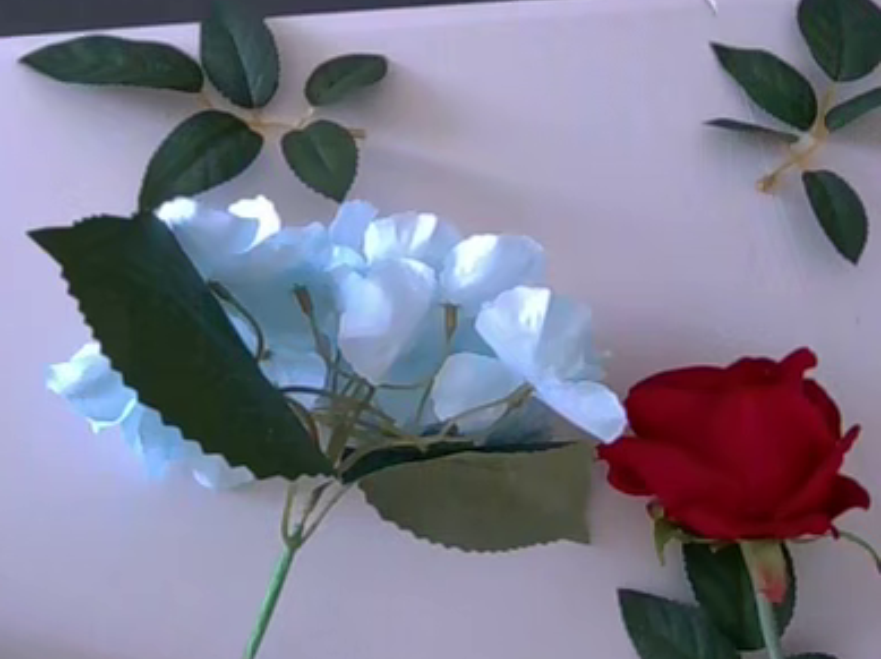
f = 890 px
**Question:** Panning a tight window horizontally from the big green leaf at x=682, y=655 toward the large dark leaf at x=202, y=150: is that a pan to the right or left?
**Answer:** left

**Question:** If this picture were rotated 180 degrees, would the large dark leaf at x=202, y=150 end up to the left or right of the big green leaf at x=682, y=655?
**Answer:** right

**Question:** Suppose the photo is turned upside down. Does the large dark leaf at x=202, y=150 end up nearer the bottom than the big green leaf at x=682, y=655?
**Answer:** yes

